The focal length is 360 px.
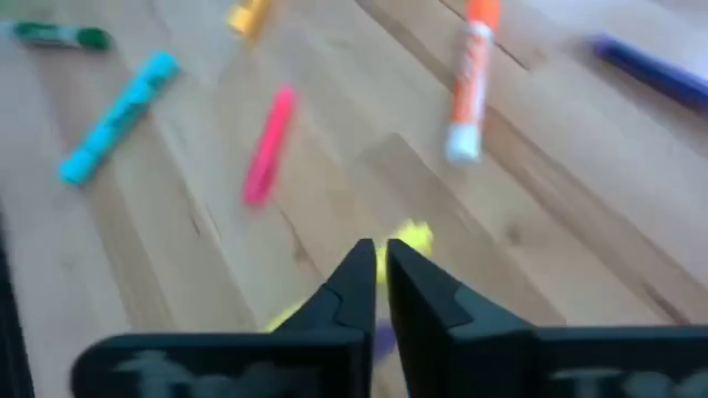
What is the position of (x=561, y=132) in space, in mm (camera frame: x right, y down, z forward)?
(122, -37, 208)

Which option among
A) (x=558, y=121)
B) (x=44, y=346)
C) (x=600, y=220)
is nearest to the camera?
(x=600, y=220)

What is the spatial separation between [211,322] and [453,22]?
254 mm

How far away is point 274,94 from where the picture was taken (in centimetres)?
26.5

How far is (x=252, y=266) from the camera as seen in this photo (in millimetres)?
221

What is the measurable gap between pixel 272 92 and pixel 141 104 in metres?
0.106

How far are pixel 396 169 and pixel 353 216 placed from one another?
0.039 metres

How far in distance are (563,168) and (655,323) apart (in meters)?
0.085

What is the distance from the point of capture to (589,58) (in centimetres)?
22.0

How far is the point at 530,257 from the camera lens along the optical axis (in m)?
0.188

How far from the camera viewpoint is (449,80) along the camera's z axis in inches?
9.31

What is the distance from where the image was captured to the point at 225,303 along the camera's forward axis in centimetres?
21.7

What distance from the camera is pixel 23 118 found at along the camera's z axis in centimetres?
31.8

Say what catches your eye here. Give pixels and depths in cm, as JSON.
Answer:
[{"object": "yellow marker", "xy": [413, 234], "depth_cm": 20.1}]

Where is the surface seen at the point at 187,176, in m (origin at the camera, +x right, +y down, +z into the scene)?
(-0.117, -0.014, 0.256)

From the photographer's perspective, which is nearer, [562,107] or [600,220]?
[600,220]

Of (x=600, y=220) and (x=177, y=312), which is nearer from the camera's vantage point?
(x=600, y=220)

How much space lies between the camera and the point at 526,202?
19.8 centimetres
